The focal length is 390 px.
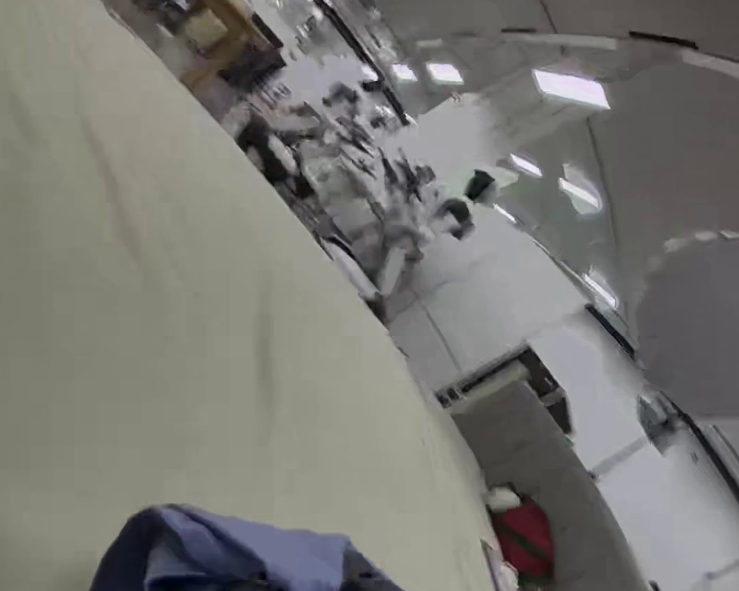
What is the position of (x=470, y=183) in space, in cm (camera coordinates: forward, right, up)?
(280.7, 74.1, 83.1)

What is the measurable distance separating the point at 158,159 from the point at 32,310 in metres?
0.33

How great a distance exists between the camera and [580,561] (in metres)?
0.86

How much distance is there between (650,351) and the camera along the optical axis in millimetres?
1489

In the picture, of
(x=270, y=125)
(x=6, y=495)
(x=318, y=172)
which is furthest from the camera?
(x=318, y=172)

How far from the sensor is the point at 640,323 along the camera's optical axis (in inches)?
61.68

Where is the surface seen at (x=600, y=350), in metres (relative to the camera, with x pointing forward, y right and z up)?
(7.002, 4.616, -0.859)

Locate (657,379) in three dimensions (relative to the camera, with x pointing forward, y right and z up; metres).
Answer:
(1.420, 1.273, -0.286)

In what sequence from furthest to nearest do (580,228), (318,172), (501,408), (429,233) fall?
(580,228) → (318,172) → (429,233) → (501,408)

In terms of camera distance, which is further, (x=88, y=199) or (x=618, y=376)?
(x=618, y=376)

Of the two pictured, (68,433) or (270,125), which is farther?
(270,125)

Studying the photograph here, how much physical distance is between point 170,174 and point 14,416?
0.37 metres

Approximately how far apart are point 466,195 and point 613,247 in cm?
680.4

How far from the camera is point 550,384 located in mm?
4302

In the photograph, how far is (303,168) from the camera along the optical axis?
4.75 m

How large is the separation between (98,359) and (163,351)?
0.178 feet

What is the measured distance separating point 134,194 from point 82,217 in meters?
0.10

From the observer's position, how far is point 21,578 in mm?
65

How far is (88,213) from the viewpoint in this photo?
0.733 feet

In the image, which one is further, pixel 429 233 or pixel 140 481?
pixel 429 233

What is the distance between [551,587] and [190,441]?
1.17 meters

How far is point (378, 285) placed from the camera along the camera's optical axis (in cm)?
293.0

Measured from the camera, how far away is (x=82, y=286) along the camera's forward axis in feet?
0.59
